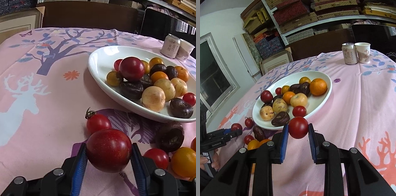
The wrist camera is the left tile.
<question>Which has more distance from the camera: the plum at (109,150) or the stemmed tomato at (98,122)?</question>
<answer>the stemmed tomato</answer>
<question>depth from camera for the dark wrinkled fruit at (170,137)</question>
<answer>roughly 15.3 centimeters</answer>
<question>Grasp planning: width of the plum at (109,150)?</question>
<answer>roughly 3.6 centimeters</answer>
